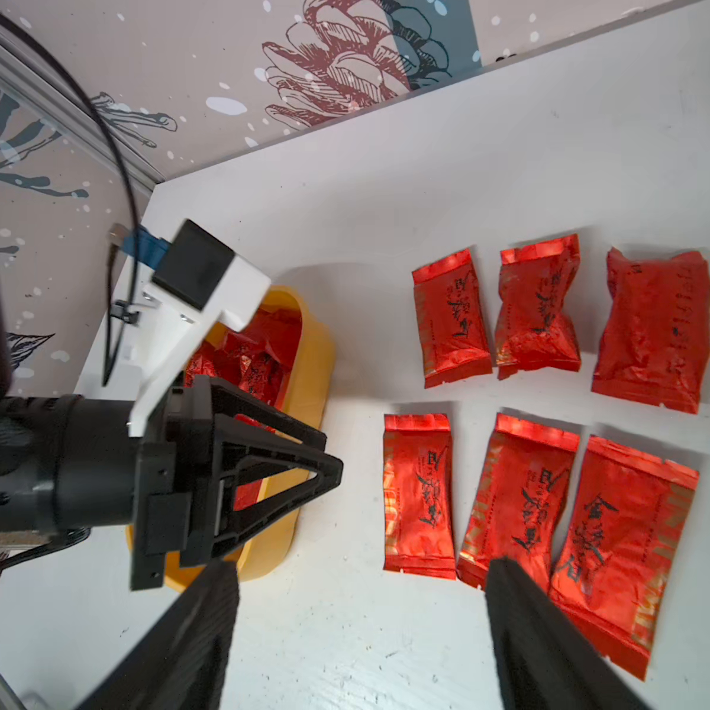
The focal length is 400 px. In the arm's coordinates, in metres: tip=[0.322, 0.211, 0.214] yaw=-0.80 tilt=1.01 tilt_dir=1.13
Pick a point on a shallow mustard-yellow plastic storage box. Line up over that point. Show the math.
Shallow mustard-yellow plastic storage box: pixel (259, 555)
Spot straight below the gripper: (513, 567)
Gap right in the image ≈ -0.174 m
Gap up in the image ≈ 0.006 m
Image right, in the arm's axes = (cos(yaw), sin(yaw)) = (cos(-0.80), sin(-0.80)) = (0.697, -0.717)
Image up, in the arm's axes = (-sin(yaw), cos(yaw)) = (0.717, 0.697)
Move = gap right * image right + gap up * image up = -0.174 * (0.697, -0.717) + 0.006 * (0.717, 0.697) = (-0.117, 0.129) m
Target = tip + move = (0.322, 0.211) + (-0.117, 0.129) = (0.205, 0.340) m
Length of the move = sqrt((-0.117)^2 + 0.129^2) = 0.174 m
Lined up before moving (within 0.02 m)? 0.174 >= 0.02, so no
